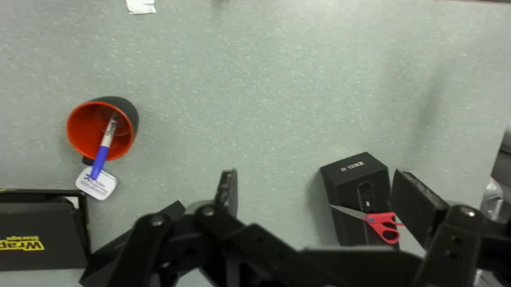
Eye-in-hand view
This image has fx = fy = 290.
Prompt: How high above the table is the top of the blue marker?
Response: 4.3 inches.

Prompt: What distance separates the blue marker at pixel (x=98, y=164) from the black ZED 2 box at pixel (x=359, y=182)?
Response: 16.6 inches.

